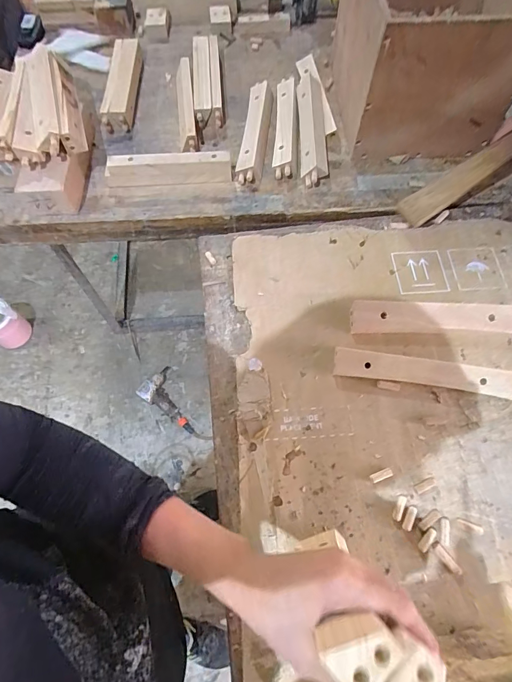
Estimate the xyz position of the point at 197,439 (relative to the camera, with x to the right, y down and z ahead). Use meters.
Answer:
(-0.196, 0.329, 1.308)

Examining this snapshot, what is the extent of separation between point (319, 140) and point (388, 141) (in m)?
0.12

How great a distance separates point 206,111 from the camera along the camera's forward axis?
76.3cm

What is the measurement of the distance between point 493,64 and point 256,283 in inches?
19.90

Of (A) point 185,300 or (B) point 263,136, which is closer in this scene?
(B) point 263,136

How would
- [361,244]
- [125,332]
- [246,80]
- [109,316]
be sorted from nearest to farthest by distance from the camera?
[361,244]
[246,80]
[109,316]
[125,332]

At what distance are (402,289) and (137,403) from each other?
3.285ft

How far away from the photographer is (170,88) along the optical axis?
0.82m

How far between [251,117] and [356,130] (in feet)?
0.71

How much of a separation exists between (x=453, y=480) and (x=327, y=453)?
165 millimetres

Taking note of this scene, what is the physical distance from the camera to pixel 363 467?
0.52 m

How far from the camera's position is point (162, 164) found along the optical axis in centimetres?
70.1

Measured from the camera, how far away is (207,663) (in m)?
1.02

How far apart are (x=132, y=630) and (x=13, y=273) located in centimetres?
162.3

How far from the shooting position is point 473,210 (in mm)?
706

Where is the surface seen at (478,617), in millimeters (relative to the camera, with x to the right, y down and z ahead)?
(254, 316, 449)

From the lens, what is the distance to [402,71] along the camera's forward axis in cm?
61.2

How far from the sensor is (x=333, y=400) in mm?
555

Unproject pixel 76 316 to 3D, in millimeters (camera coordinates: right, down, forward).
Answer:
(-672, -93, 1472)

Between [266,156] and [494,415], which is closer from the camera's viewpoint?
[494,415]

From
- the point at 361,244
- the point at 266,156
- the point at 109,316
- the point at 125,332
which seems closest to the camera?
the point at 361,244

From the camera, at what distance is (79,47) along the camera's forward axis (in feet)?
2.86

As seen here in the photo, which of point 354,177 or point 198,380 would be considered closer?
point 354,177
